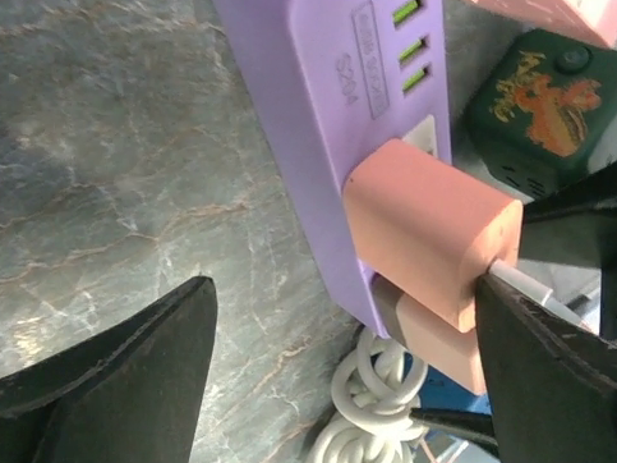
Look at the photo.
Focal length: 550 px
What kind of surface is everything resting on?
A grey, marble-patterned surface
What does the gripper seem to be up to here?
It seems to be plugging in or unplugging a peach-coloured block at a power strip.
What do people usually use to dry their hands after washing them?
A towel
what is distance of the dark green cube seen at [553, 106] to the camera
Reply in plain English.
Roughly 0.22 m.
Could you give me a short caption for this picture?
A black gripper at work beside a purple power strip and a peach-coloured block.
the depth at the peach plug seen at [424, 229]? Reply in plain English.
That's 0.14 m.
How far into the scene is the spot at [313, 172], counting from the camera? Reply in plain English.
Close to 0.16 m.
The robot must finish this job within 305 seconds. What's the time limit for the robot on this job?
305 seconds
Give me the depth of the purple power strip seen at [311, 63]. Reply in plain English.
Roughly 0.12 m from the viewpoint.
